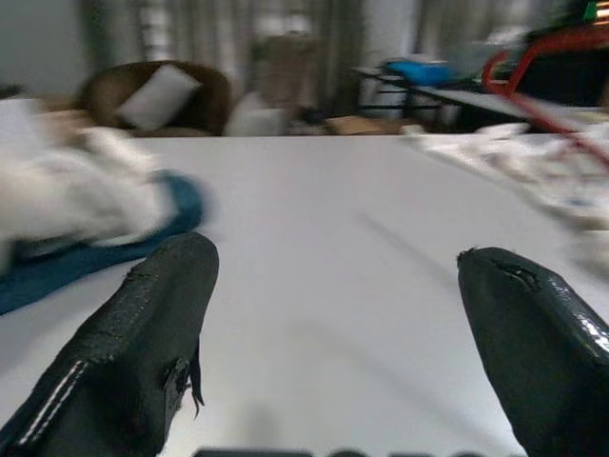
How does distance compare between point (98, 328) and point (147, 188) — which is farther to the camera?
point (147, 188)

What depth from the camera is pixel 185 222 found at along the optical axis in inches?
16.41

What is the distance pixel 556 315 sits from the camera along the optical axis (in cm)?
6.7

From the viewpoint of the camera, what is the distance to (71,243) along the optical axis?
1.092ft

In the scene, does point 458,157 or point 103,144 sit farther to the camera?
point 458,157

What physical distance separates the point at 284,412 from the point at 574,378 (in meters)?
0.201

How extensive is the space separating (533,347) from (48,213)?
1.072ft

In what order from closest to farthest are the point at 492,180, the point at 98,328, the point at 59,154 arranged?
the point at 98,328
the point at 59,154
the point at 492,180

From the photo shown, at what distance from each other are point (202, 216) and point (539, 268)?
0.393 metres

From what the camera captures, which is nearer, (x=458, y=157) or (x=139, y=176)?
(x=139, y=176)

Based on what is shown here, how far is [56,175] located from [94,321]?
0.277 metres

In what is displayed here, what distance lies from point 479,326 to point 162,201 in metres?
0.357

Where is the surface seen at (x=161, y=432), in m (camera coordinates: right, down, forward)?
(-0.027, 0.037, 0.071)

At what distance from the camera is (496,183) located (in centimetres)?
59.6

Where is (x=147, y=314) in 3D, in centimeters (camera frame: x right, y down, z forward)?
(-2.6, 1.4, 6.4)

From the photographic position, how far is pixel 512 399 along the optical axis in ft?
0.256

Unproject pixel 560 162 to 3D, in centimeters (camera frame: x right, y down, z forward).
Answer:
(38.0, -10.1, 57.2)

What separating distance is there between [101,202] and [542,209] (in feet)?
1.722

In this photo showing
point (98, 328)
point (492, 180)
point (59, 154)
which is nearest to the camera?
point (98, 328)

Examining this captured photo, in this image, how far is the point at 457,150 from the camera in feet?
2.348

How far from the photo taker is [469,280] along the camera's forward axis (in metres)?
0.095

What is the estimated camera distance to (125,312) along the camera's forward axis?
6.4cm

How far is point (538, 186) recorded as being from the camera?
553 millimetres
